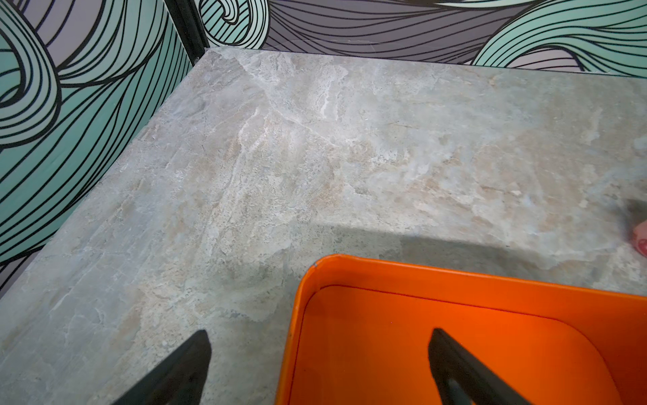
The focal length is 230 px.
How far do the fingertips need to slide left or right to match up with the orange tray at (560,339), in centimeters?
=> 15.2 centimeters right.
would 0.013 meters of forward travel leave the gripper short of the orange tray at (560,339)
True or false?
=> True.
